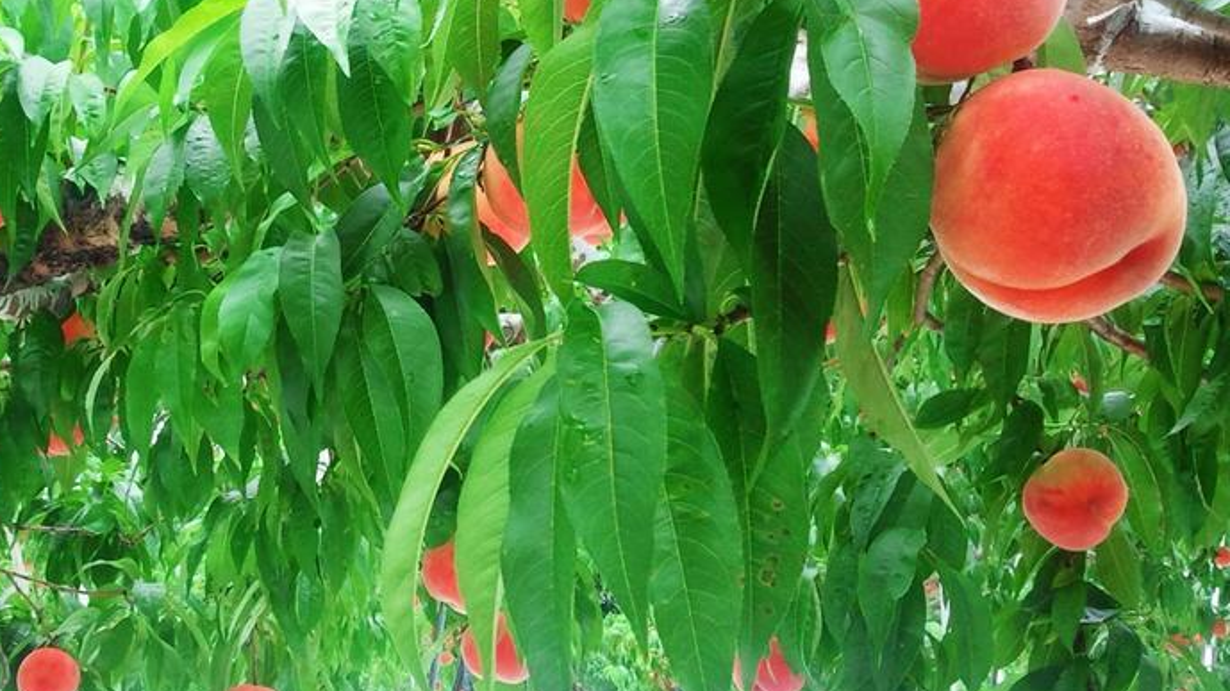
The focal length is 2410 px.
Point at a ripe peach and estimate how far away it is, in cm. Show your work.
Location: (1057, 199)
Endpoints: (952, 120), (1159, 275)
Size in pixels = √((1159 - 952)² + (275 - 120)²) = 259 px
True size ≈ 7.7 cm
Depth = focal length · true size / size in pixels = 2410 · 7.7 / 259 = 71.6 cm
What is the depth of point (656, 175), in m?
0.631
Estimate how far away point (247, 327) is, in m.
0.897
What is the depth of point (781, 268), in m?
0.666
